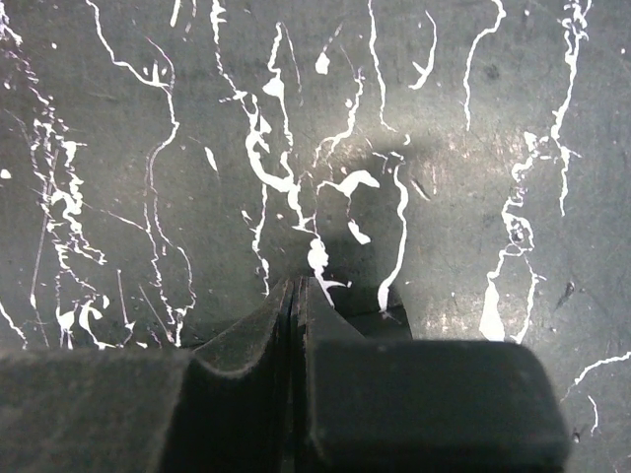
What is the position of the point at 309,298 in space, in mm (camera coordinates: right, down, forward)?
(-2, 17, 117)

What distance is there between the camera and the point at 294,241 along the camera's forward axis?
0.537 ft

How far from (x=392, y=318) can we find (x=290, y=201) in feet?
0.213

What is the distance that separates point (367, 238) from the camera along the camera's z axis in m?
0.159

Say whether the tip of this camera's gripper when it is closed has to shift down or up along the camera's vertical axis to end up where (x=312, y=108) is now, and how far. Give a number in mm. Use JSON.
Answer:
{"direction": "up", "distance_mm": 69}

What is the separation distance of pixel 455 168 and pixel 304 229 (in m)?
0.065

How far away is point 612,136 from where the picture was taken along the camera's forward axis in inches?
5.51

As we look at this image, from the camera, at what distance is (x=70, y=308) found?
0.185m

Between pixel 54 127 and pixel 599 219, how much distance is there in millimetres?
230

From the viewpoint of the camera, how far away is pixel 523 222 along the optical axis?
5.86 inches

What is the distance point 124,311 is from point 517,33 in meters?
0.200

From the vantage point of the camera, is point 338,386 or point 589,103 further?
point 589,103

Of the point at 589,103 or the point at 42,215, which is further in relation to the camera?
the point at 42,215

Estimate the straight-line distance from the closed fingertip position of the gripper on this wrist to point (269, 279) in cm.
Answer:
2.2

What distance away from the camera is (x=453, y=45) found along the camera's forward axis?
0.144 meters

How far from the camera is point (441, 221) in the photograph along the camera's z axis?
0.503 ft

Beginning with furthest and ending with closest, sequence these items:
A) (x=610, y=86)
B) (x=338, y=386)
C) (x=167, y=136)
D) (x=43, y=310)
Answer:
(x=43, y=310), (x=167, y=136), (x=610, y=86), (x=338, y=386)

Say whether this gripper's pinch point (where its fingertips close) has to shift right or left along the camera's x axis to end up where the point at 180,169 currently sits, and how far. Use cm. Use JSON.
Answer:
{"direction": "left", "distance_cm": 5.0}

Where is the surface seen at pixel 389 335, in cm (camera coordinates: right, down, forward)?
(3.1, 4.0, 16.3)

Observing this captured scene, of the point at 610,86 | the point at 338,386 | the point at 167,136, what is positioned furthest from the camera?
the point at 167,136

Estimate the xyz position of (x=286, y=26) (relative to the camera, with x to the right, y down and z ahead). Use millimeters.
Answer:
(-12, -84, 152)

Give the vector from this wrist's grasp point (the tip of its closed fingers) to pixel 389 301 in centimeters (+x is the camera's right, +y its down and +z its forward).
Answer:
(3.9, 0.8, 1.2)

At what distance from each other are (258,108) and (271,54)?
2.2cm

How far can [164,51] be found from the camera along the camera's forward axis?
0.160m

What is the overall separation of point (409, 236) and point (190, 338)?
4.26 inches

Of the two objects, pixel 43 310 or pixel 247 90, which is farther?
pixel 43 310

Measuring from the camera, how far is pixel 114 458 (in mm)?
29
